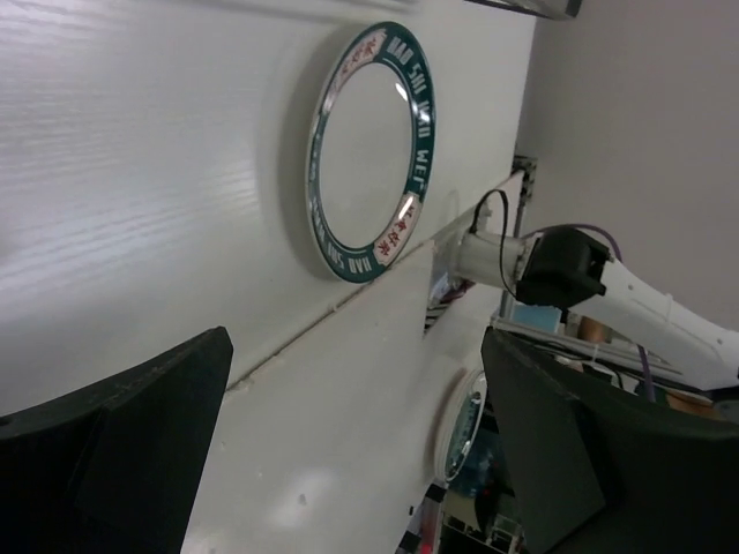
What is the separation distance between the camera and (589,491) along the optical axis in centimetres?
7.4

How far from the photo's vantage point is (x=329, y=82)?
24.8 cm

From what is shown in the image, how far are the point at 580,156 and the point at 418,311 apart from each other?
0.597 metres

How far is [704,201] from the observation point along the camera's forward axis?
83.0cm

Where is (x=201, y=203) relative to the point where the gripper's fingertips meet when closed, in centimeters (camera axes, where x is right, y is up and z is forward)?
(-7.4, 5.3, 6.2)

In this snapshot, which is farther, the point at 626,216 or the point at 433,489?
the point at 626,216

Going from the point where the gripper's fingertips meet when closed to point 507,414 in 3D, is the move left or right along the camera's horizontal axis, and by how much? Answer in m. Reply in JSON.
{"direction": "right", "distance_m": 0.041}

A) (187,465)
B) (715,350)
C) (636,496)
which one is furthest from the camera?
(715,350)

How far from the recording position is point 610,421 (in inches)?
2.71

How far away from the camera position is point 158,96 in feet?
0.584

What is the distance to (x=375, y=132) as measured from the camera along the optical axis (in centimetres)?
32.9

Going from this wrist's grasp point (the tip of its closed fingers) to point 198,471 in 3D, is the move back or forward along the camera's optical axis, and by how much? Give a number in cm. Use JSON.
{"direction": "back", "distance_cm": 2.9}

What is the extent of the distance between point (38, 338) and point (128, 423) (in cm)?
10.7

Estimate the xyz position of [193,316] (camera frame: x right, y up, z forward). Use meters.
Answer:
(-0.090, -0.020, 0.225)

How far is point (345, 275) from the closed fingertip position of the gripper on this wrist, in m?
0.176

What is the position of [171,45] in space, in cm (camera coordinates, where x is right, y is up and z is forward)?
(-8.0, 9.2, 17.7)

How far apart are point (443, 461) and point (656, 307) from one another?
407mm

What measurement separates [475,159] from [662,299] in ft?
0.873

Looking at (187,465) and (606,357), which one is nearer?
(187,465)

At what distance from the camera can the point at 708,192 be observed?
822 mm

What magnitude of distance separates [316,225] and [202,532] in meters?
0.200

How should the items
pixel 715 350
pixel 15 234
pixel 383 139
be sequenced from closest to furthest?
pixel 15 234 < pixel 383 139 < pixel 715 350

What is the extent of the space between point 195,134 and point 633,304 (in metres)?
0.470

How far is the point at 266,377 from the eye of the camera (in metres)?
0.288

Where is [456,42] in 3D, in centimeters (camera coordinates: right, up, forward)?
(7.6, 21.6, 41.3)

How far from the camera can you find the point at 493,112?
573 mm
